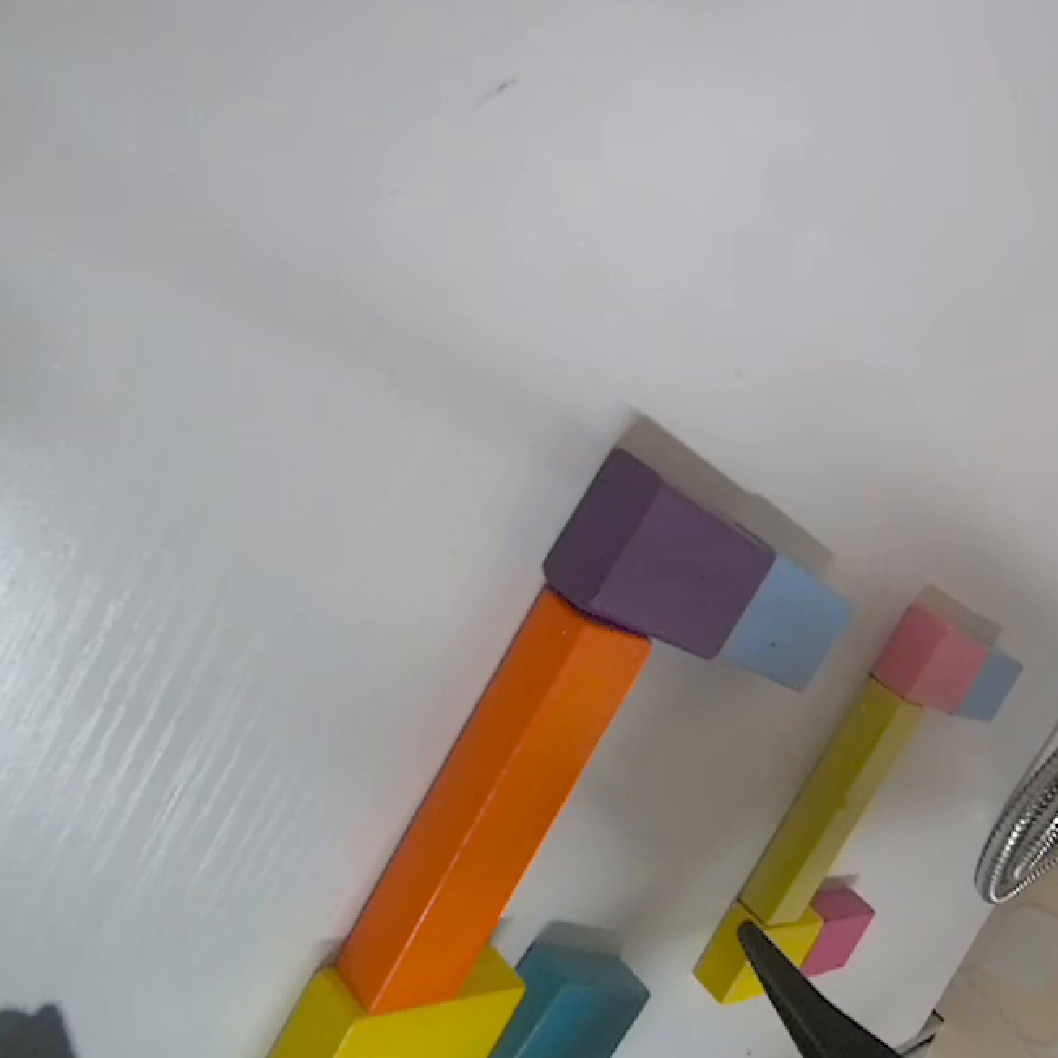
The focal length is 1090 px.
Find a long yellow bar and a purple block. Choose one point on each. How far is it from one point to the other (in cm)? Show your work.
Long yellow bar: at (836, 800), depth ≈ 37.7 cm
Purple block: at (659, 546), depth ≈ 22.3 cm
Gap across the image ≈ 11.8 cm
Depth gap = 37.7 - 22.3 = 15.4 cm
Total distance = √(gap across the image² + depth gap²) = √(11.8² + 15.4²) = 19.4 cm
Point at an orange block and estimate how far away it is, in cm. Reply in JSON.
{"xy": [498, 800], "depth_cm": 22.6}
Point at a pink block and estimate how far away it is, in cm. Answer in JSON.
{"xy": [925, 646], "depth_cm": 37.6}
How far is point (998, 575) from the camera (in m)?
0.43
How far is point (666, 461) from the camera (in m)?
0.24
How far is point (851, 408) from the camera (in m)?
0.28
